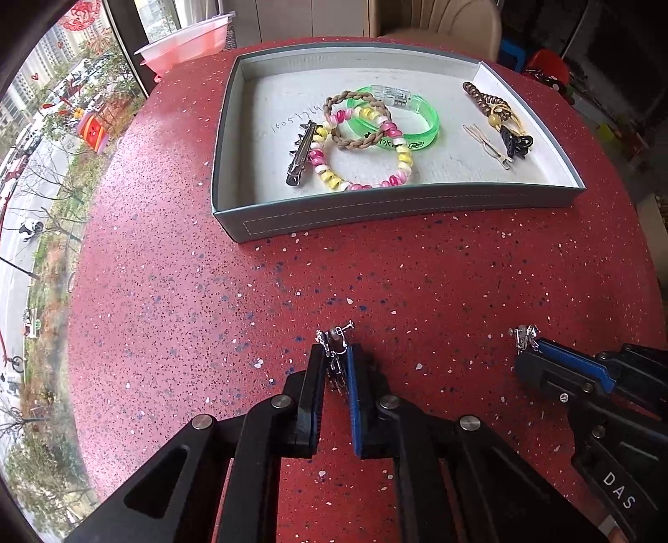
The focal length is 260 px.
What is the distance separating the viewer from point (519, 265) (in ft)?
0.490

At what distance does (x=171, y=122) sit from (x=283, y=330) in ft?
0.805

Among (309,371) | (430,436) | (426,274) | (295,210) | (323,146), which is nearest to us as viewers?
(430,436)

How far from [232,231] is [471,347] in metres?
0.150

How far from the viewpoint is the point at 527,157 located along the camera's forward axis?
0.181m

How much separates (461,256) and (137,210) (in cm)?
24.1

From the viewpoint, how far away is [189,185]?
6.30 inches

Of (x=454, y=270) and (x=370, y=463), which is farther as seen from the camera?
(x=454, y=270)

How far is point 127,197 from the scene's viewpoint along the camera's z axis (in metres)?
0.157

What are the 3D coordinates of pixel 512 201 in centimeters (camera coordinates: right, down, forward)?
(12.7, -6.1, 14.9)

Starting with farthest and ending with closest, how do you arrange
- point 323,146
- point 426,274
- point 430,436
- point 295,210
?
point 323,146
point 426,274
point 295,210
point 430,436

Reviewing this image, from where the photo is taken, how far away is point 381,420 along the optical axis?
74 millimetres

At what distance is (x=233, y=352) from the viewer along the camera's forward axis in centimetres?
12.9

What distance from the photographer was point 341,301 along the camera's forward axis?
0.139m

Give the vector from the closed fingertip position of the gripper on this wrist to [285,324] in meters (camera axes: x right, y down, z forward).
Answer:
(-0.027, -0.014, 0.004)

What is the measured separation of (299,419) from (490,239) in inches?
6.33

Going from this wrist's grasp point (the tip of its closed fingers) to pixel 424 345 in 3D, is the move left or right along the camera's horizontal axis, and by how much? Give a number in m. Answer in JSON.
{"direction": "right", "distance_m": 0.048}

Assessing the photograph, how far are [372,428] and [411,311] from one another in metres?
0.080

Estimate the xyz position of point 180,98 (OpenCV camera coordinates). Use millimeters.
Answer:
(-183, -219, 200)

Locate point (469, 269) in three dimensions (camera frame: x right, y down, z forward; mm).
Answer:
(83, -10, 147)

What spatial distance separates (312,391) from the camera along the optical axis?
85 mm

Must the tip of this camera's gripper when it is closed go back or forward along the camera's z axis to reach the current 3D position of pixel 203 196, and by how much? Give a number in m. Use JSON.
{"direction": "forward", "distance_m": 0.026}

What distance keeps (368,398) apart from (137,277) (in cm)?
16.4

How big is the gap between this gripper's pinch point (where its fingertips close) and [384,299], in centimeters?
3.9

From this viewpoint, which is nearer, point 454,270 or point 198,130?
point 454,270

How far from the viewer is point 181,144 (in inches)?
6.84

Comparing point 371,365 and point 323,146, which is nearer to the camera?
point 371,365
